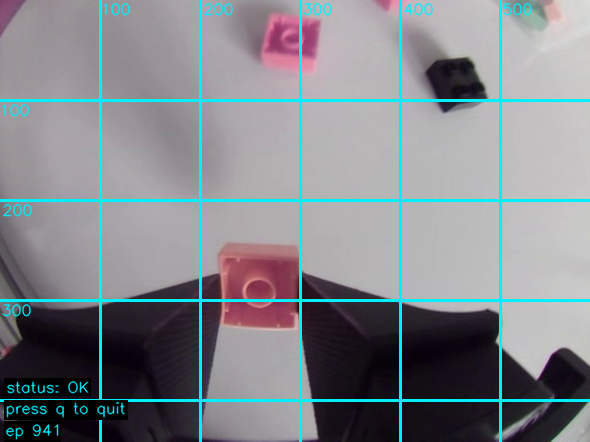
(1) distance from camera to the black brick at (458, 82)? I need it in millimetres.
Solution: Roughly 138 mm.
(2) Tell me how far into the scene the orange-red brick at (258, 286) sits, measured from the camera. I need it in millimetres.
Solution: Roughly 105 mm.
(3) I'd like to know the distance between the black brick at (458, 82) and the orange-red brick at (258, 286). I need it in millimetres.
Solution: Roughly 165 mm.
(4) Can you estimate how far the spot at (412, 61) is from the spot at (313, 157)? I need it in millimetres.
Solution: Roughly 100 mm.
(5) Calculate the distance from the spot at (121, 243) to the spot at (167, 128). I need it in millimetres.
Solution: Roughly 83 mm.
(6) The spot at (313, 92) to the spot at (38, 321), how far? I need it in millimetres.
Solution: Roughly 169 mm.
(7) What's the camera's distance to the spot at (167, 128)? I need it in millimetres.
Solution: Roughly 158 mm.
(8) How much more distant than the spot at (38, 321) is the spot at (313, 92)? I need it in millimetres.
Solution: Roughly 123 mm.
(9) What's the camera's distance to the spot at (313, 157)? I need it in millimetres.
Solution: Roughly 159 mm.
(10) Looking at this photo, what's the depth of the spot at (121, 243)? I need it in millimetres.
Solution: Roughly 160 mm.
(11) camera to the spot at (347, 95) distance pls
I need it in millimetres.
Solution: Roughly 157 mm.
